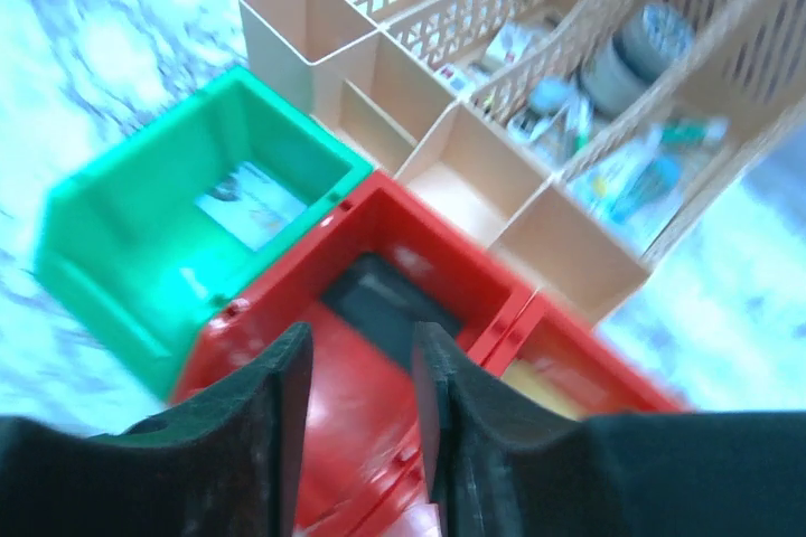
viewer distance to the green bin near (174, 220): 13.6 in.
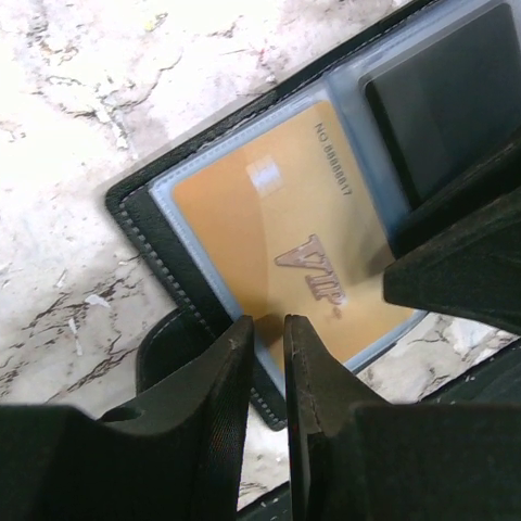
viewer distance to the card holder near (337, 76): 5.5 in.
